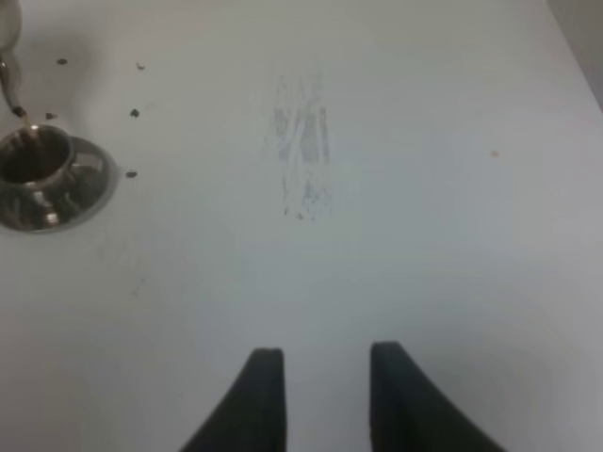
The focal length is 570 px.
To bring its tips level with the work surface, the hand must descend 9.0 inches.
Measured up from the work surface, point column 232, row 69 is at 0.0 inches.
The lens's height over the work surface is 13.5 inches.
